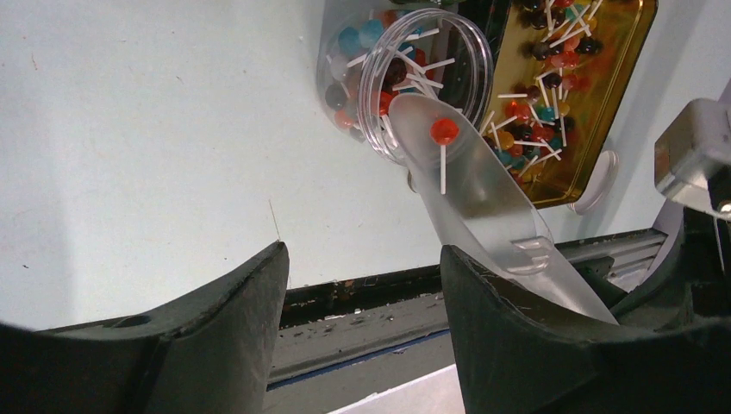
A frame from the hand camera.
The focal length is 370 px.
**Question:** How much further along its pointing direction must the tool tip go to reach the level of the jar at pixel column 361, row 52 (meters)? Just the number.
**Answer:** 0.105

